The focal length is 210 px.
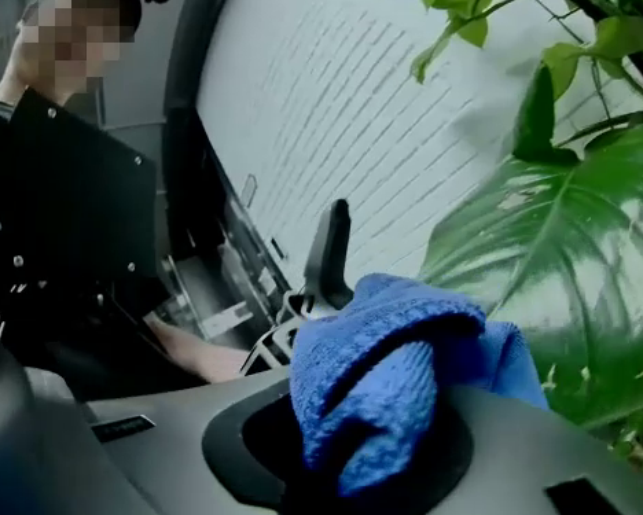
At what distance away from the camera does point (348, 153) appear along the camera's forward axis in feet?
2.607

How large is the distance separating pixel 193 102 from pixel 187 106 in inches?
2.90

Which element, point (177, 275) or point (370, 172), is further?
point (177, 275)

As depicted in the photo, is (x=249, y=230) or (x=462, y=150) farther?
(x=249, y=230)

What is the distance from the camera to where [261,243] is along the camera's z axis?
5.166 ft

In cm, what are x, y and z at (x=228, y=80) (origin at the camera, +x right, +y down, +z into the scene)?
(-72.6, -131.1, 122.7)

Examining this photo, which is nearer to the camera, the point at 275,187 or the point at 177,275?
the point at 275,187

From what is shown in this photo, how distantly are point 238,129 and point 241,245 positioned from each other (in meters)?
1.377

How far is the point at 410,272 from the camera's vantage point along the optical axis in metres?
0.790

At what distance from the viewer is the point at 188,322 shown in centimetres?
287.5

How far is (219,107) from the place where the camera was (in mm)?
1428

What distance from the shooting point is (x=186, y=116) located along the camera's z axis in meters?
1.857

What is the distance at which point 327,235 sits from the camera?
0.183 m

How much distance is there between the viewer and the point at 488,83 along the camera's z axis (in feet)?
1.212

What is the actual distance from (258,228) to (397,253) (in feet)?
3.599

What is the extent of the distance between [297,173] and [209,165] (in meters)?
1.436

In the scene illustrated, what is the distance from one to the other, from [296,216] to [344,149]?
19.48 inches

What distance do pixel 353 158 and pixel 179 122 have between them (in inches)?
90.78

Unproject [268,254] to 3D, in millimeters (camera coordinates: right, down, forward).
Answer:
(-400, -20, 1565)

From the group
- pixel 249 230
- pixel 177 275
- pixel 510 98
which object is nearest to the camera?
pixel 510 98

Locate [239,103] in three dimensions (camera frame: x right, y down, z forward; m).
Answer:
(-0.585, -1.050, 1.210)

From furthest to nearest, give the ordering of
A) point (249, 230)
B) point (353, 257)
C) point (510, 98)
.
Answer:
point (249, 230) > point (353, 257) > point (510, 98)

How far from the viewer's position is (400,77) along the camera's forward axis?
53.6cm
